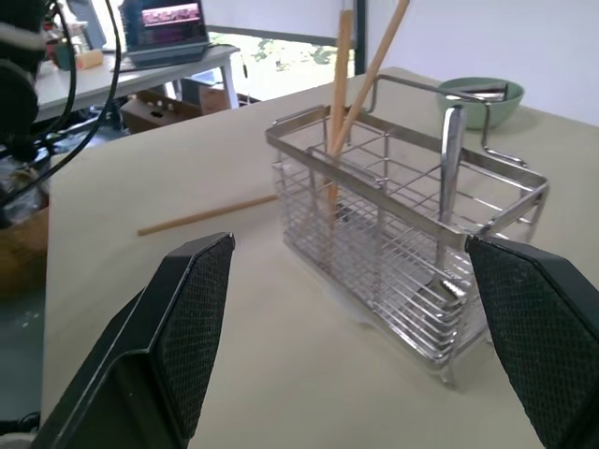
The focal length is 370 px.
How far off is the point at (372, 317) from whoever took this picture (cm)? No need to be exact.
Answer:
31 cm
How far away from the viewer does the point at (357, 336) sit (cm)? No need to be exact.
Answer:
31 cm
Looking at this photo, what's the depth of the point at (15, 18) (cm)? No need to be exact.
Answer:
28 cm
